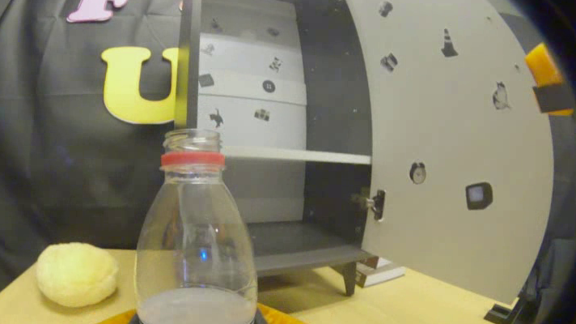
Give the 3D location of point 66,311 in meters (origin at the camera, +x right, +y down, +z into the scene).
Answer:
(-0.366, 0.310, 0.257)

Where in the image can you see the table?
[408, 317]

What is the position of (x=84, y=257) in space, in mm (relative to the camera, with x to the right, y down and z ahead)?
(-336, 190, 311)

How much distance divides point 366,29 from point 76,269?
78.2 cm

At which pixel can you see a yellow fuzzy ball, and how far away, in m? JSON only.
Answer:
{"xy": [77, 275], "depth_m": 0.276}

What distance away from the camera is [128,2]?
26.61 inches

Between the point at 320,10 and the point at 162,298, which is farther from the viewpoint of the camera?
the point at 320,10

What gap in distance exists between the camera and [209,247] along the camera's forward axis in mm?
99

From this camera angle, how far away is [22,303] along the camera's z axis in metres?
0.210

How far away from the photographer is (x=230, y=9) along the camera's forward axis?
26.32 inches

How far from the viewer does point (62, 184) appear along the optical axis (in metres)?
0.516

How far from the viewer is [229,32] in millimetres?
660

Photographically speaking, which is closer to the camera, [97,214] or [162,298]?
[162,298]

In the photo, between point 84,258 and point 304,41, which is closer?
point 84,258

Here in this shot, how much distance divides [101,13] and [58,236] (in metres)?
0.922

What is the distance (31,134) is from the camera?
470 millimetres

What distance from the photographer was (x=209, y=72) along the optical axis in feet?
2.043

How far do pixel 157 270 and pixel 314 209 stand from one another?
600 millimetres

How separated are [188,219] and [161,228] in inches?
0.54
